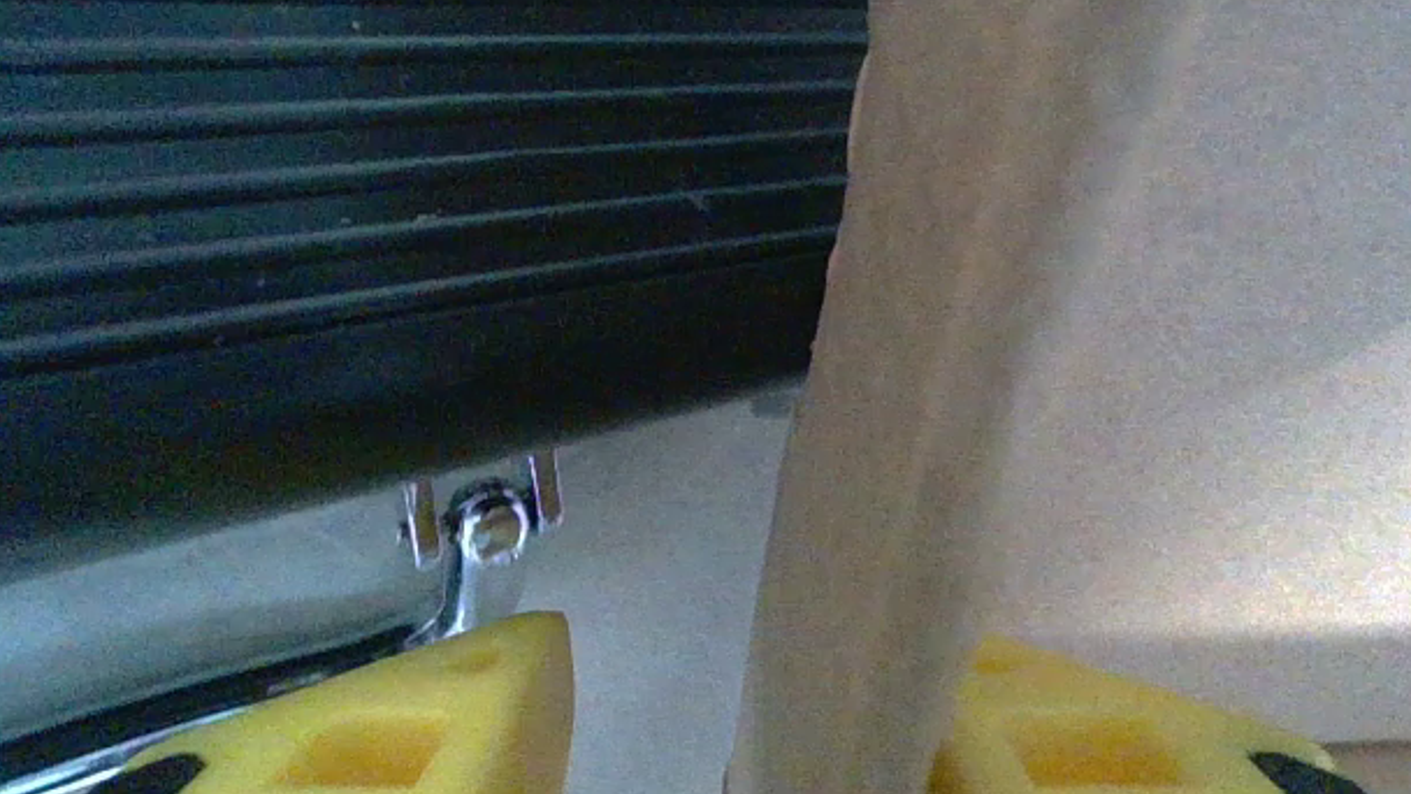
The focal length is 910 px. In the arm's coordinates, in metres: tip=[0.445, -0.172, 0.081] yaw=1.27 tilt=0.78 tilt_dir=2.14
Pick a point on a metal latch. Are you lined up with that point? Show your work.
Metal latch: pixel (479, 537)
Going straight down, the gripper lands at: (523, 581)
Error right in the image ≈ -0.016 m
Error up in the image ≈ 0.011 m
Image right, in the arm's axes = (cos(yaw), sin(yaw)) = (cos(1.27), sin(1.27)) = (0.296, 0.955)
Image up, in the arm's axes = (-sin(yaw), cos(yaw)) = (-0.955, 0.296)
Move = error right · image right + error up · image up = -0.016 · (0.296, 0.955) + 0.011 · (-0.955, 0.296) = (-0.015, -0.012) m
New position = tip + move = (0.445, -0.172) + (-0.015, -0.012) = (0.430, -0.184) m
Distance to move = √((-0.015)² + (-0.012)²) = 0.019 m
Lined up (within 0.02 m)? 0.019 < 0.02, so yes
